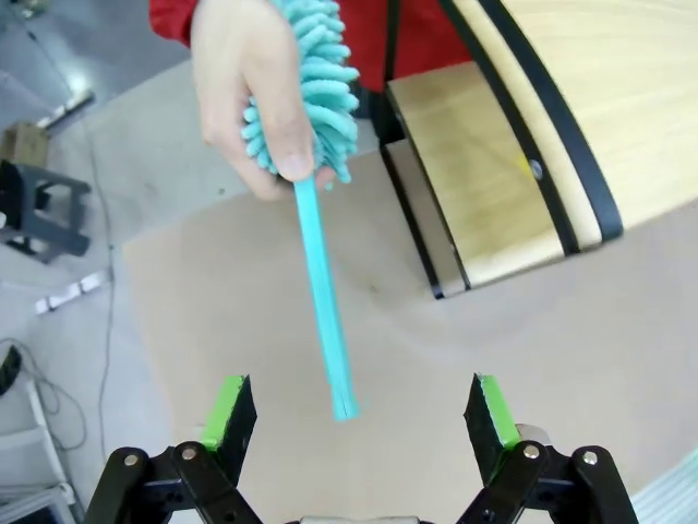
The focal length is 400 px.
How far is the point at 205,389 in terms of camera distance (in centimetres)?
46.6

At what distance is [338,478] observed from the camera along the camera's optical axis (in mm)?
447

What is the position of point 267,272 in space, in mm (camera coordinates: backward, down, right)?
(-482, 4, -110)

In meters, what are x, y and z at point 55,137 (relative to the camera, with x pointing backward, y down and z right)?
(-1.507, -0.668, -1.524)

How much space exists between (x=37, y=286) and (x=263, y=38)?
1.688 m

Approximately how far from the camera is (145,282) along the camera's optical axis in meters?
0.485

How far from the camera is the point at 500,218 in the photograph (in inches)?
12.57

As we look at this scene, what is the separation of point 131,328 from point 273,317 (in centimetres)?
119.4

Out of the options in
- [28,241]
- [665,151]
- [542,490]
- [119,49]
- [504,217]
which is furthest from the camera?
[119,49]

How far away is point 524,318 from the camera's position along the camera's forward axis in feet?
1.525

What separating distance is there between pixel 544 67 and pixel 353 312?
0.377 metres

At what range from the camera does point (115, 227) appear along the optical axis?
1.425 metres

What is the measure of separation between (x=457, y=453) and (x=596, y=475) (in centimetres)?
41.1

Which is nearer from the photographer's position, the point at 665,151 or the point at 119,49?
the point at 665,151

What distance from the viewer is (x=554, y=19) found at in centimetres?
15.1

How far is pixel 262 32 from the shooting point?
163 mm

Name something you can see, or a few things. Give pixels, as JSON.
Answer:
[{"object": "teal duster", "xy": [322, 273]}]

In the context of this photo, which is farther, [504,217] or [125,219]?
[125,219]
